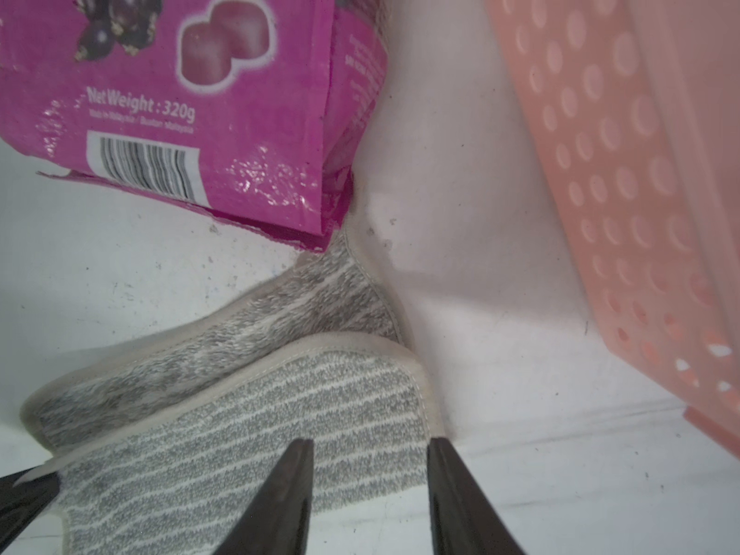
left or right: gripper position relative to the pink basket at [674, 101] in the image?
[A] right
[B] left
[B]
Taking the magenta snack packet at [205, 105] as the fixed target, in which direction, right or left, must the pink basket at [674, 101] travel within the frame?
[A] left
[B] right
[A]
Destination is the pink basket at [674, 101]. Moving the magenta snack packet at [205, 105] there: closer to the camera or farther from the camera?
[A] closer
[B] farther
[A]
